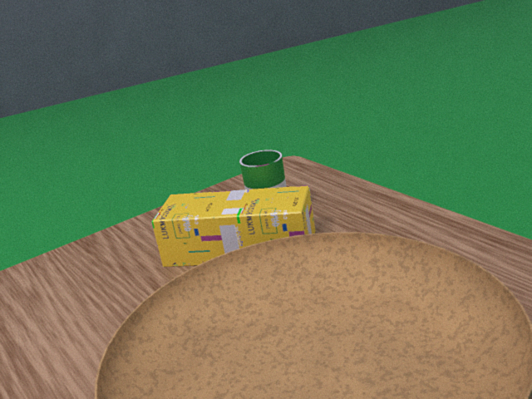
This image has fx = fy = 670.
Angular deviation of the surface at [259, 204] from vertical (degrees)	90
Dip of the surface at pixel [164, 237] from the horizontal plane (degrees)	90
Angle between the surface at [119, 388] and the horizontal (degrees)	43
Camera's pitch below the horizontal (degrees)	24
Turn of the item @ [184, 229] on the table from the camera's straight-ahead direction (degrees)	76
